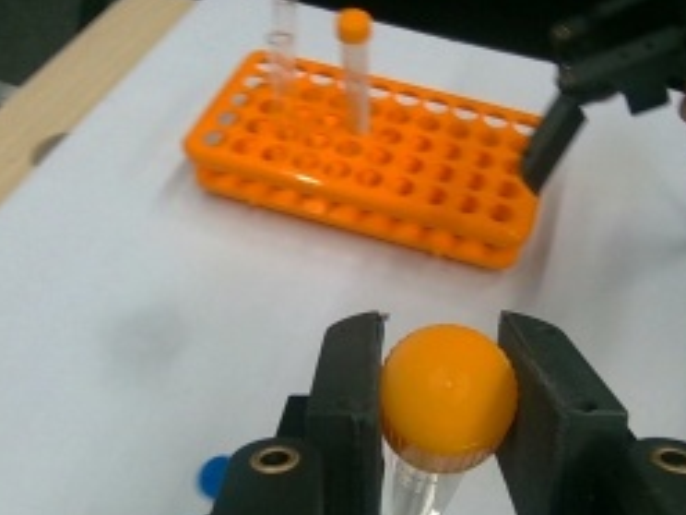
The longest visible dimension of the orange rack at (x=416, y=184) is 23.6 centimeters.
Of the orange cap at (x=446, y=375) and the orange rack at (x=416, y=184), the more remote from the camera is the orange rack.
